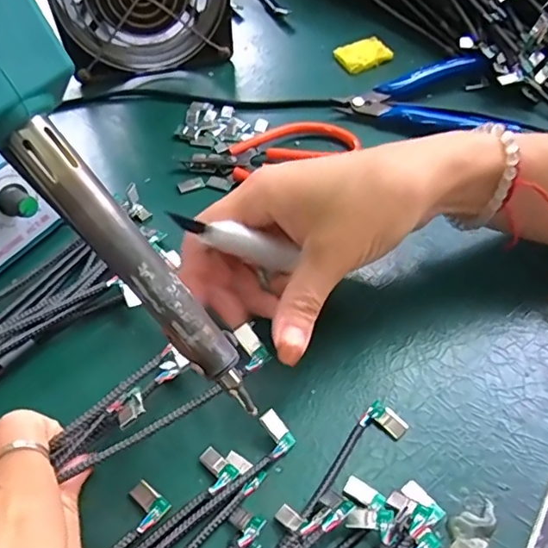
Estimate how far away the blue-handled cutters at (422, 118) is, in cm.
37.7
